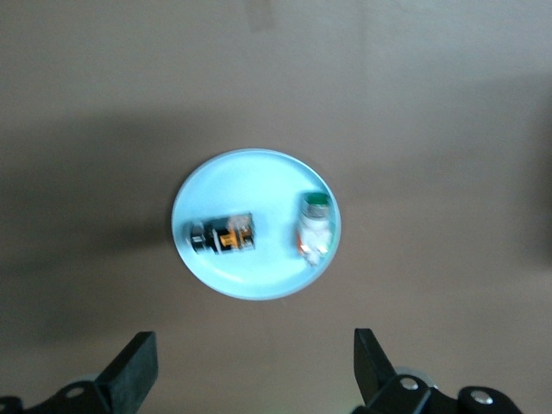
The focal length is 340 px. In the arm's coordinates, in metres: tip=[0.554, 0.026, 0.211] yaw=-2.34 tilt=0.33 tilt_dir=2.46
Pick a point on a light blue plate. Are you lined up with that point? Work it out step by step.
Light blue plate: at (251, 176)
Where the gripper would land: (262, 185)
Error right in the image ≈ -0.012 m
Error up in the image ≈ 0.011 m
Image right, in the arm's axes = (cos(yaw), sin(yaw)) = (cos(-2.34), sin(-2.34)) = (-0.696, -0.718)
Image up, in the arm's axes = (-sin(yaw), cos(yaw)) = (0.718, -0.696)
Move = error right × image right + error up × image up = -0.012 × (-0.696, -0.718) + 0.011 × (0.718, -0.696) = (0.016, 0.001) m
Goal = tip + move = (0.554, 0.026) + (0.016, 0.001) = (0.570, 0.027) m
Distance to move = √(0.016² + 0.001²) = 0.016 m
Lined up (within 0.02 m)? 0.016 < 0.02, so yes
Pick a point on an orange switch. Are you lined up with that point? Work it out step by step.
Orange switch: at (224, 235)
Where the gripper would land: (262, 185)
Error right in the image ≈ -0.042 m
Error up in the image ≈ -0.045 m
Image right, in the arm's axes = (cos(yaw), sin(yaw)) = (cos(-2.34), sin(-2.34)) = (-0.696, -0.718)
Image up, in the arm's axes = (-sin(yaw), cos(yaw)) = (0.718, -0.696)
Move = error right × image right + error up × image up = -0.042 × (-0.696, -0.718) + (-0.045) × (0.718, -0.696) = (-0.003, 0.061) m
Goal = tip + move = (0.554, 0.026) + (-0.003, 0.061) = (0.551, 0.087) m
Distance to move = √((-0.003)² + 0.061²) = 0.061 m
Lined up (within 0.02 m)? 0.061 ≥ 0.02, so no
